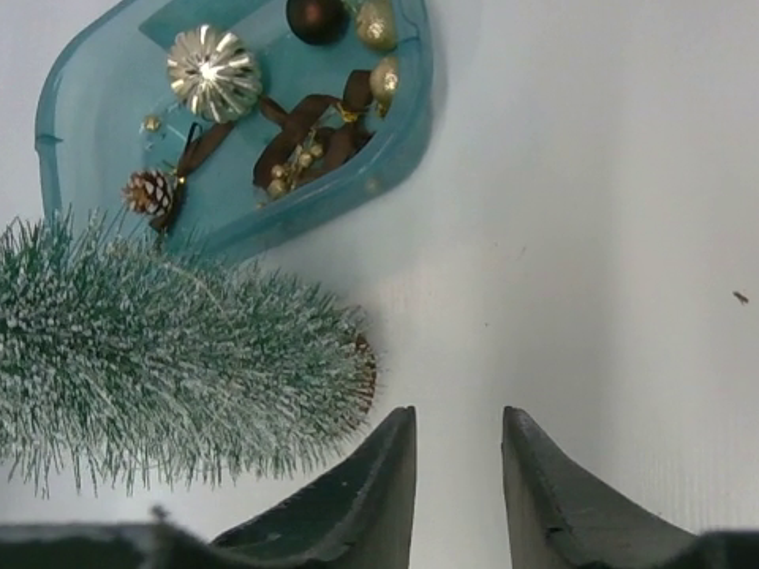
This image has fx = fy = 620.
Input: Is the small pine cone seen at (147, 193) too wide to fit in a gripper that opens to 5.8 cm? Yes or no?
Output: No.
Input: Which way, left or right, should the dark ball be dragged across the image to reach the small pine cone?
Output: Left.
Input: Horizontally in the photo, is the path from the gold ornament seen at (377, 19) to the small pine cone to the right or to the left?
Output: Left.
Input: Tell me whether the small pine cone needs to go down or up in the image to reach the dark ball.
Output: Up.
Input: On screen, must the small pine cone move down or up to reach the gold ornament?
Output: Up.
